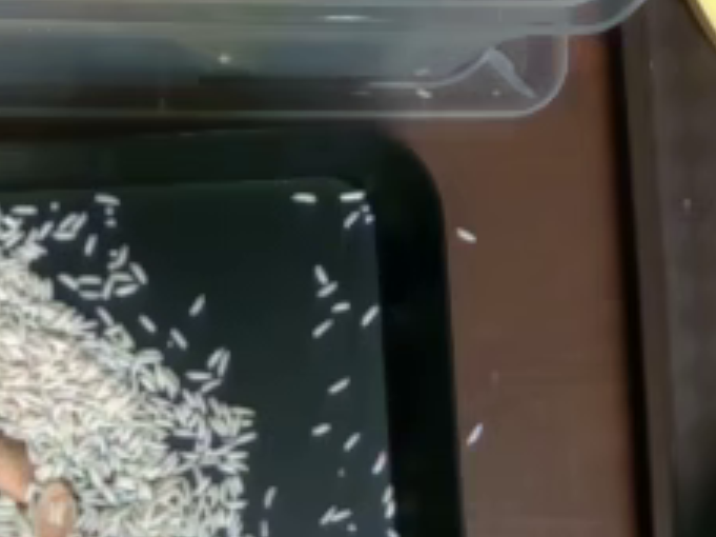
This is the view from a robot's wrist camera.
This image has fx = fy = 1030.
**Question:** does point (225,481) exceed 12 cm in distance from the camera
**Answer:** Yes.

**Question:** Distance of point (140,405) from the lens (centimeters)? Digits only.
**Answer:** 29.0

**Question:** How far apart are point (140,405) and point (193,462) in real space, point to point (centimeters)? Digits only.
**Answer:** 2.2

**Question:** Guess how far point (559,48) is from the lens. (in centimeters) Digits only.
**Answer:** 30.9

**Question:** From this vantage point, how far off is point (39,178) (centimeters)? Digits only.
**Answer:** 28.6

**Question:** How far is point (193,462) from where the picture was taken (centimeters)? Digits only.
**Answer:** 29.3

